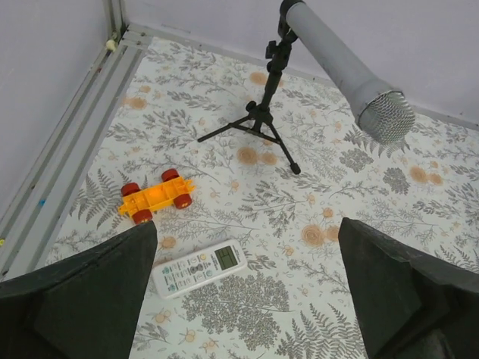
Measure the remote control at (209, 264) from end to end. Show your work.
Real span ≈ 13.0 cm
Edge pixels: (154, 285), (243, 252)
Span in pixels = √((243 − 154)² + (285 − 252)²) = 95 px
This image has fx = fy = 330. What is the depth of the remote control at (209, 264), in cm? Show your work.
Depth = focal length × real span ÷ span in pixels = 330 × 13.0 ÷ 95 = 45.2 cm
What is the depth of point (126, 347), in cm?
11.6
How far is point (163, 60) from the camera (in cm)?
65.9
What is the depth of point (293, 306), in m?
0.483
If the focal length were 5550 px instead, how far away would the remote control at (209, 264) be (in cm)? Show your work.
Depth = focal length × real span ÷ span in pixels = 5550 × 13.0 ÷ 95 = 759.5 cm
